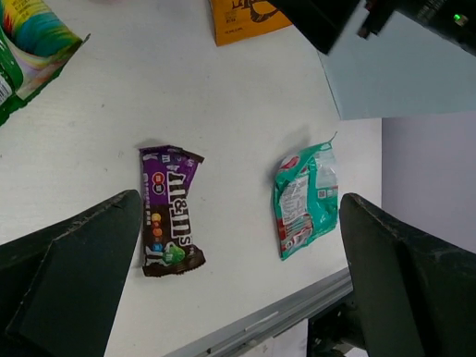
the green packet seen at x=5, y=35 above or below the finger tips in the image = above
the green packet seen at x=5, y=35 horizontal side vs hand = left
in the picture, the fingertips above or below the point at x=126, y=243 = above
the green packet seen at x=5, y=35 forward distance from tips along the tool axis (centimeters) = 12
